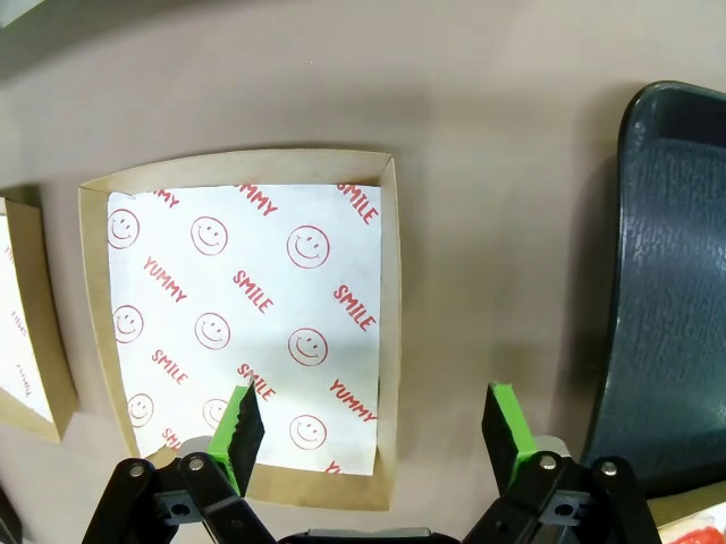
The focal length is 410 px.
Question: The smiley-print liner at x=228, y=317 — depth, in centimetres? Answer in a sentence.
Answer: The estimated depth of the smiley-print liner at x=228, y=317 from the camera is 17.5 cm.

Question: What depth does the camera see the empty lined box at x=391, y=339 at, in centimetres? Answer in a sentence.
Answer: Seen from the camera, the empty lined box at x=391, y=339 lies at a depth of 16.4 cm.

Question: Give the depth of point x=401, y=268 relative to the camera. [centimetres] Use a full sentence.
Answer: The distance between the camera and point x=401, y=268 comes out to 16.3 cm.

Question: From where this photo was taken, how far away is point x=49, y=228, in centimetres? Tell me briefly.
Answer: In camera coordinates, point x=49, y=228 has a depth of 18.2 cm.

